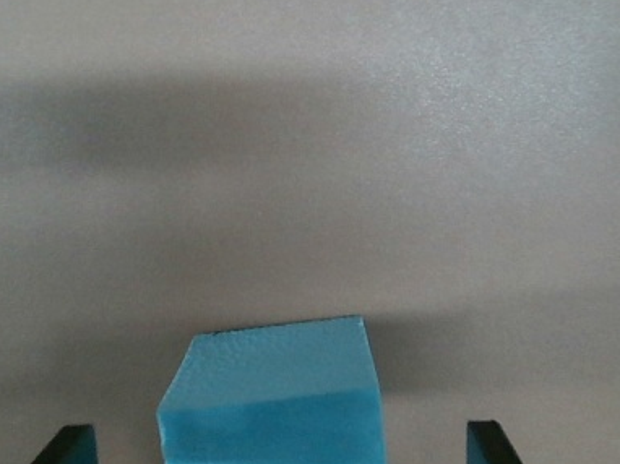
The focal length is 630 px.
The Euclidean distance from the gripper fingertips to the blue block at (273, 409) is 0.7 cm.
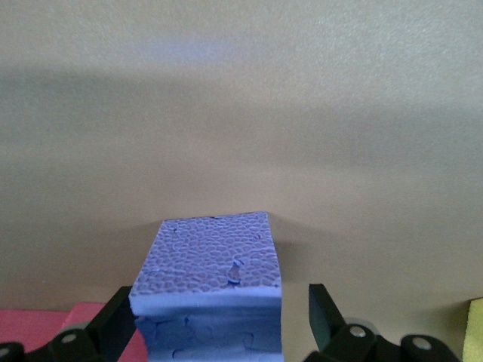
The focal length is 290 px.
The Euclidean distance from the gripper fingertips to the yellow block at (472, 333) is 17.6 cm.
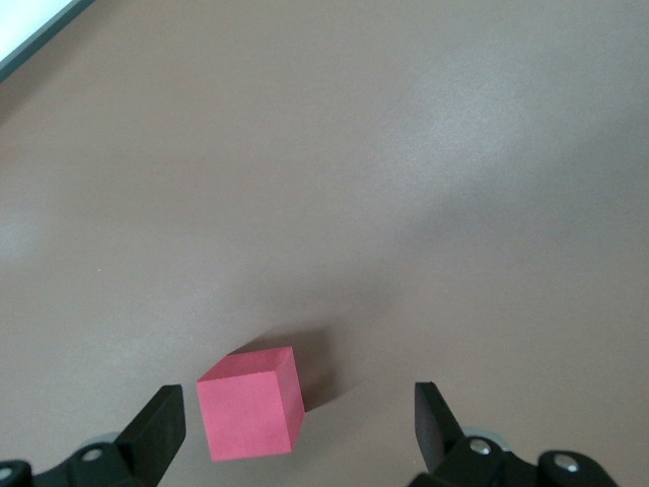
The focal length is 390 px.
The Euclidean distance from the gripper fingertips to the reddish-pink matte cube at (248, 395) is 12.8 cm.
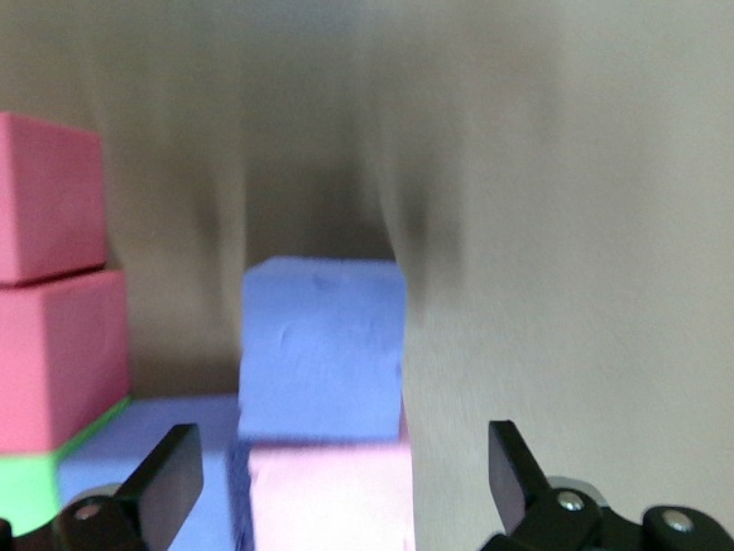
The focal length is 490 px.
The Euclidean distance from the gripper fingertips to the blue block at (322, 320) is 3.7 cm.
